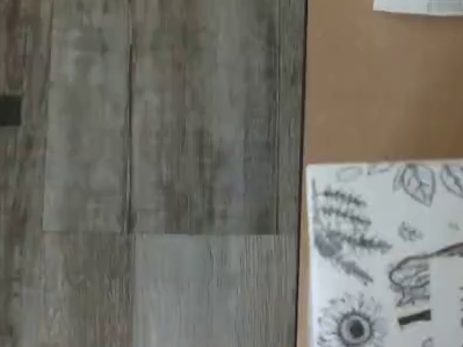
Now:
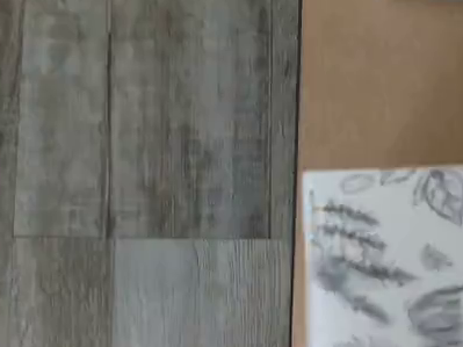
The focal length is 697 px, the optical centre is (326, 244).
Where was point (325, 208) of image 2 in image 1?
[324, 193]
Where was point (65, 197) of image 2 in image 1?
[90, 196]
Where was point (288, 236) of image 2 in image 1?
[294, 230]
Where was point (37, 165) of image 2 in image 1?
[64, 166]
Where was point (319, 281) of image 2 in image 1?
[320, 250]
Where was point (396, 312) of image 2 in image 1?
[378, 274]
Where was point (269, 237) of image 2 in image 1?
[277, 232]
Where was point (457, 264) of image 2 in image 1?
[426, 236]
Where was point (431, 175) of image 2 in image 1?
[407, 167]
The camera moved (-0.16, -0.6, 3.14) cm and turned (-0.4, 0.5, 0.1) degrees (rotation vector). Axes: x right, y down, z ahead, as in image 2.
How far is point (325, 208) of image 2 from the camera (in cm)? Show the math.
In image 1: (324, 193)
Lens distortion: small
Without the rotation = (324, 193) rotated by (0.4, -0.5, -0.1) degrees = (318, 188)
Parallax in y = 188 - 208 = -20 px
Pixels from centre = 188 - 244 = -56 px
Depth = (focal length * move down - pixels from centre * move ahead) / parallax = (697 * (-0.6) - (-56) * 3.14) / (-20) = (-418.2 - (-175.84)) / (-20) = -242.36 / (-20) = 12.1 cm
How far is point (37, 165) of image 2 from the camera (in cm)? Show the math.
In image 1: (64, 166)
Lens distortion: small
Without the rotation = (64, 166) rotated by (0.4, -0.5, -0.1) degrees = (57, 161)
Parallax in x = 57 - 37 = 20 px
Pixels from centre = 57 - 326 = -269 px
Depth = (focal length * move right - pixels from centre * move ahead) / parallax = (697 * (-0.16) - (-269) * 3.14) / 20 = (-111.52 - (-844.66)) / 20 = 733.14 / 20 = 36.7 cm
